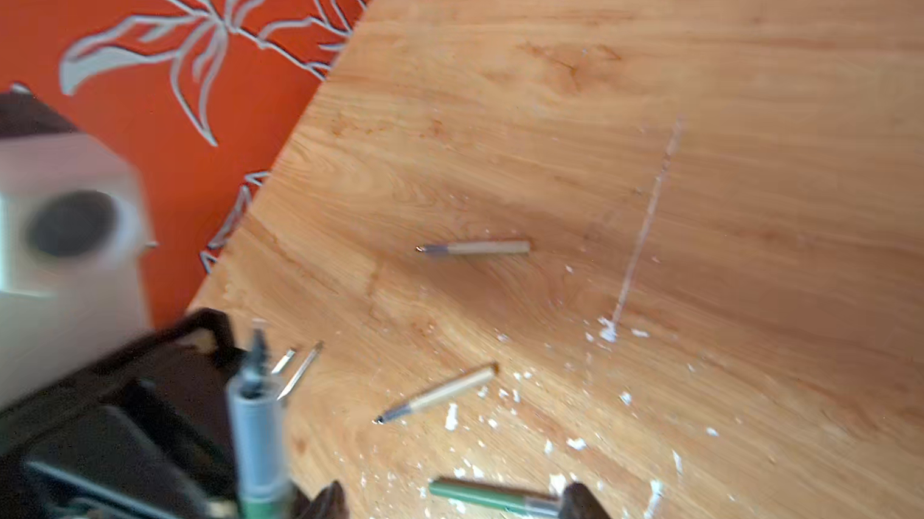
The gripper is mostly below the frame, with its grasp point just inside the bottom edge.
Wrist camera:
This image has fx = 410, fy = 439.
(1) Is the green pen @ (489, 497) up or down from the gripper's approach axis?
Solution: The gripper should go down.
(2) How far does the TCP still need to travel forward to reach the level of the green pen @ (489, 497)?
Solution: Looks like 12.9cm.
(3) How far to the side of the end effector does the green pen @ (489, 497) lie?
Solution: Should be 2.8cm right.
